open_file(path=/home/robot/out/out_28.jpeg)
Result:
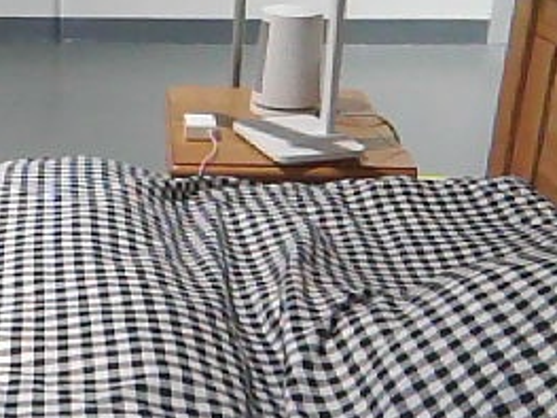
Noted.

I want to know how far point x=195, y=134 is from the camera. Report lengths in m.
1.78 metres
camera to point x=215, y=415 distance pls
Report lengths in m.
0.85 metres
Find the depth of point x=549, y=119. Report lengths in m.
1.49 metres
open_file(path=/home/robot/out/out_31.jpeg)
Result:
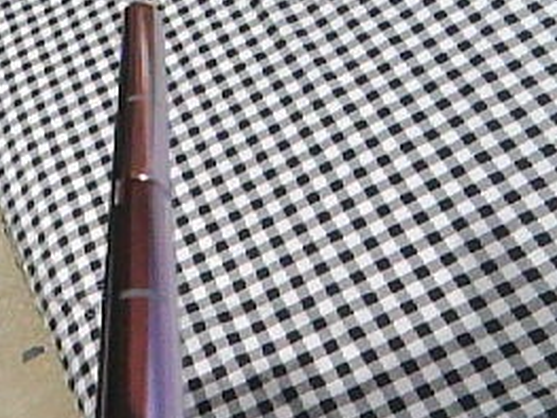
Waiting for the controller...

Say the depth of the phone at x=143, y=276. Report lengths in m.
0.12 metres
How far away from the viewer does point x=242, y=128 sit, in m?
0.89 metres
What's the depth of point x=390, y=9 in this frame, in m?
0.91 metres
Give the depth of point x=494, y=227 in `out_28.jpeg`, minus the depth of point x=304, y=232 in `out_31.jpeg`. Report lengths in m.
0.55 metres
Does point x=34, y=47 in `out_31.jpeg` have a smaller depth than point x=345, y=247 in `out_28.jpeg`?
yes
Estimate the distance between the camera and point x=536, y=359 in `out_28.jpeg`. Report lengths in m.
0.83 metres
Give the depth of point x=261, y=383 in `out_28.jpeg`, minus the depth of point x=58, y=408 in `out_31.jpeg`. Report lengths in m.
-0.41 metres
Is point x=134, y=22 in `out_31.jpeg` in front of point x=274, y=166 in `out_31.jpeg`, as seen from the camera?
yes
